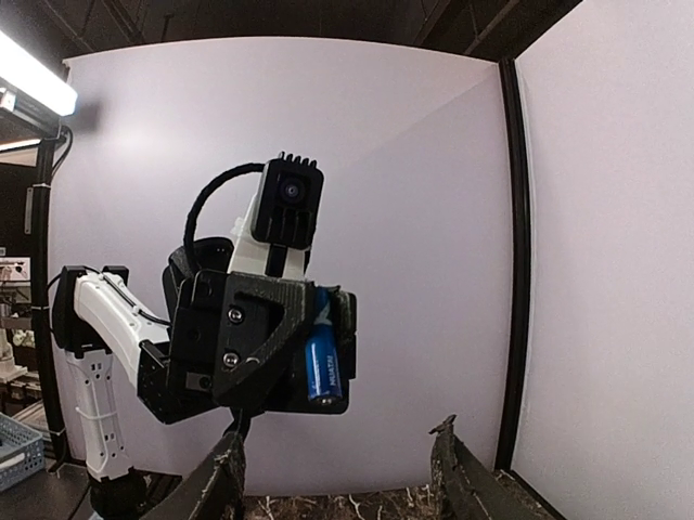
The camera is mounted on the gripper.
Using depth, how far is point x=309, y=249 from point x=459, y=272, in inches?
Around 22.3 in
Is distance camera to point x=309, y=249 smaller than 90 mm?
Nope
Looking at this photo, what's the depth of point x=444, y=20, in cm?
Around 253.0 cm
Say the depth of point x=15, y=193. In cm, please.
Around 63.1 cm
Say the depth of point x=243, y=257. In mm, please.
Around 220 mm
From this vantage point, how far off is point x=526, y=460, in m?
Around 0.655 m
